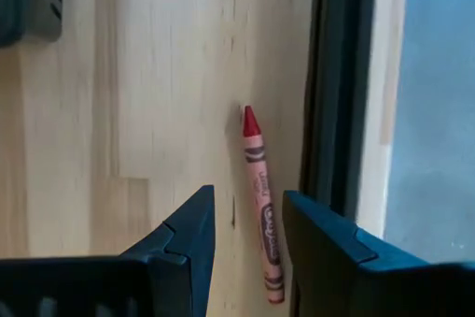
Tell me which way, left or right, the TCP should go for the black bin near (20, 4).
left
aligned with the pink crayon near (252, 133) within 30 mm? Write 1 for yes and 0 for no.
1
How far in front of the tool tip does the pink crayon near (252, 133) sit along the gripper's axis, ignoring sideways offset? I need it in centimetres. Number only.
3.4
